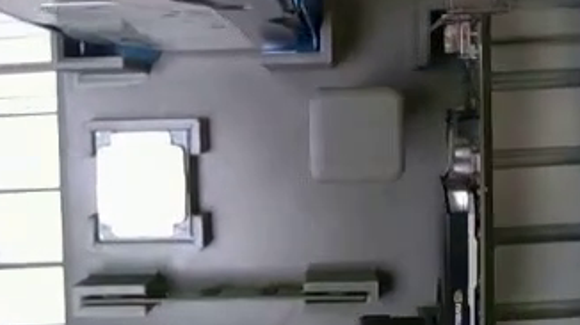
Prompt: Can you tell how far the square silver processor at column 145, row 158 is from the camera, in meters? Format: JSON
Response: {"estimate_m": 0.339}

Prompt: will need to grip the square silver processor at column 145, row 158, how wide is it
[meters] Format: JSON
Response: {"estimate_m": 0.047}

